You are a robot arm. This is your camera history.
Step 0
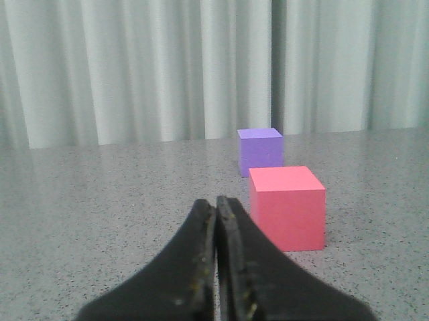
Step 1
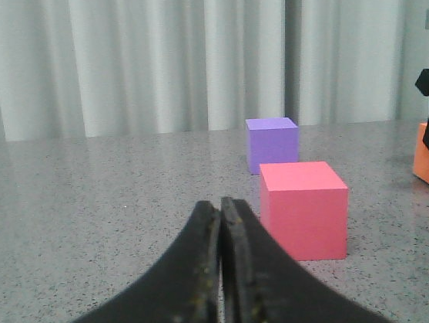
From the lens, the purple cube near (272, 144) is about 475 mm away.
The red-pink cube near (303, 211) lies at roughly 292 mm from the camera.
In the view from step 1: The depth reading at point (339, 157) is 539 mm.
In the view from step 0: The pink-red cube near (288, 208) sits 291 mm from the camera.
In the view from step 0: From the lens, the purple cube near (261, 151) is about 478 mm away.
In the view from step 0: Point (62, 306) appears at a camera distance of 248 mm.
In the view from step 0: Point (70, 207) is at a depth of 418 mm.
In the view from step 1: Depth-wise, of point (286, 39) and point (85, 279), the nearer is point (85, 279).
